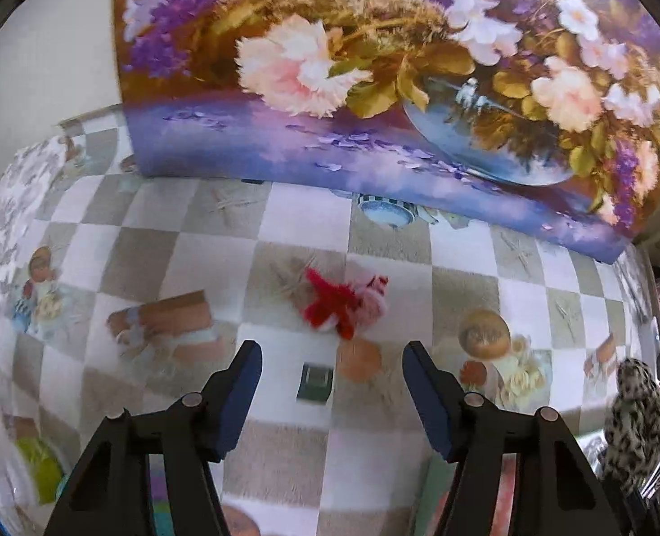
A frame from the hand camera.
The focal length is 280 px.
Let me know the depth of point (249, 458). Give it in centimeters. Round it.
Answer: 14 cm
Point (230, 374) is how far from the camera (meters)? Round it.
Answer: 0.08 m
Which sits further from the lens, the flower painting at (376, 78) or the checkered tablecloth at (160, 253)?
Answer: the checkered tablecloth
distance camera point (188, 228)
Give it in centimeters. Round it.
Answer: 20 cm
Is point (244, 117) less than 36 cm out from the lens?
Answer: yes
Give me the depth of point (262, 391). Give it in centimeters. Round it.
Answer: 16 cm
